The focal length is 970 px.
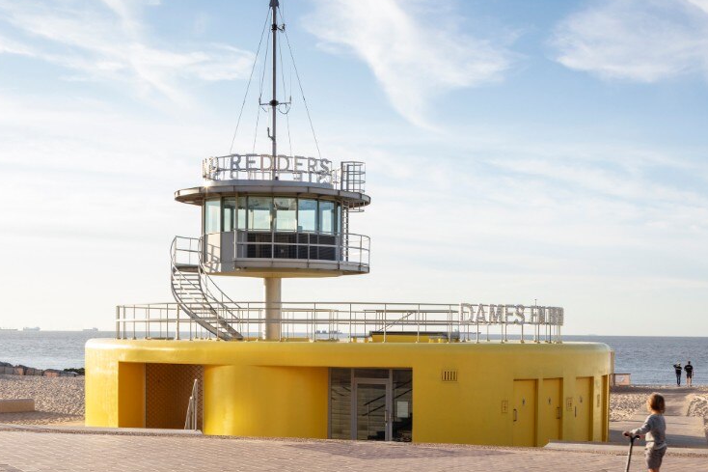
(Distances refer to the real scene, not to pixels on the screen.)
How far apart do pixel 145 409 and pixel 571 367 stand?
37.2ft

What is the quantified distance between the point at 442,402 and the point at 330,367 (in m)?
2.84

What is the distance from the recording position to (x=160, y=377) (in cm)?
2669

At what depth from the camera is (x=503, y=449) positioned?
17.1m

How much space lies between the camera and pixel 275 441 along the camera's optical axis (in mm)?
17968

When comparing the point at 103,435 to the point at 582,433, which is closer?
the point at 103,435

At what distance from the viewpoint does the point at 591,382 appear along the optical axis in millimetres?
26242

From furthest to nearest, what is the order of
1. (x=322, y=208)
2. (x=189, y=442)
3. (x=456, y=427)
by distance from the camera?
(x=322, y=208) > (x=456, y=427) > (x=189, y=442)

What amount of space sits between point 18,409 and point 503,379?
1923cm

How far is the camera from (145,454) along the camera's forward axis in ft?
52.2

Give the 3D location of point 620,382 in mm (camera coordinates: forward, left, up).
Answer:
(62496, -17181, -9449)

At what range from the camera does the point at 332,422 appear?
23.8 m

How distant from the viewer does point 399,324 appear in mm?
24530

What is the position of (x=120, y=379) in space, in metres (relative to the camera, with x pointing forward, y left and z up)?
(25.51, 6.13, -3.77)

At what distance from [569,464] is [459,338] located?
9993 mm

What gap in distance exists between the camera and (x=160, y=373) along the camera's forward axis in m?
26.8

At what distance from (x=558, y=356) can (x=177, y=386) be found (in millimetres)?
10469

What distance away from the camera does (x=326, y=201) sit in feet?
88.3

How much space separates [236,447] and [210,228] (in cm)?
1098

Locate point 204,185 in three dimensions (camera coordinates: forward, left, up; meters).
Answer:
(26.46, 4.06, 1.36)

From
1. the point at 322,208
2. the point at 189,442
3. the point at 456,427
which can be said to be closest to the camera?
the point at 189,442

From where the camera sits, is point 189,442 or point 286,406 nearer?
point 189,442

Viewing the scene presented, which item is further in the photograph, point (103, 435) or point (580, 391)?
point (580, 391)
